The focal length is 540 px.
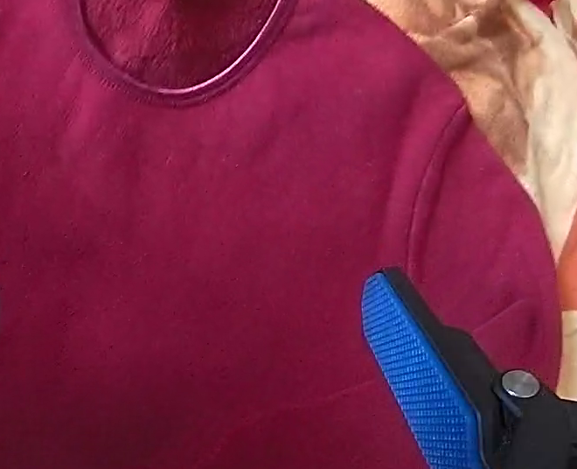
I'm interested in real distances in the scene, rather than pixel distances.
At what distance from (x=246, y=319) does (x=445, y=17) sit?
0.659ft

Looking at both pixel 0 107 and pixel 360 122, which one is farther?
pixel 360 122

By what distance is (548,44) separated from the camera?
0.355 m

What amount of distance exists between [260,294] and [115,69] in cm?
11.0

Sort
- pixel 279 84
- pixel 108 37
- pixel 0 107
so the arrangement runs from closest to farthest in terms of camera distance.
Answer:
pixel 0 107, pixel 108 37, pixel 279 84

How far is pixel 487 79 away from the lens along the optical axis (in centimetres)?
28.4

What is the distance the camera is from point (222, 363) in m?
0.199

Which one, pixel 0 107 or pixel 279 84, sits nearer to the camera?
pixel 0 107

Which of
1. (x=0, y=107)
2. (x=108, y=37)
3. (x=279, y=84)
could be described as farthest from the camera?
(x=279, y=84)

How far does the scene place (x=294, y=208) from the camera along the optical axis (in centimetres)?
22.9

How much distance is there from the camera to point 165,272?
0.200 metres

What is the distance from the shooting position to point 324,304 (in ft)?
0.744

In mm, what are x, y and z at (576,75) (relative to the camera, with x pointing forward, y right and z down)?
(370, 233, -110)

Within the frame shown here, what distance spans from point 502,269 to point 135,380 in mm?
179

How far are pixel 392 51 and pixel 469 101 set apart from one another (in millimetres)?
57

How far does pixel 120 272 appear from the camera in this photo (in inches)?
7.53

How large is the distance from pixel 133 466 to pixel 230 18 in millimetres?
191

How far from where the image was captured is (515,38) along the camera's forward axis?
328 mm

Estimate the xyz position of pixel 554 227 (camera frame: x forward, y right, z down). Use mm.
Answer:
(335, 182, 3)

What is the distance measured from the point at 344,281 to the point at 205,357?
0.070 m

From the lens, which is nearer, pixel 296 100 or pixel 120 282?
pixel 120 282

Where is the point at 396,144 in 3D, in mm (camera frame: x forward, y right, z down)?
(252, 52, -41)

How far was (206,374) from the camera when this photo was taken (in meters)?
0.195
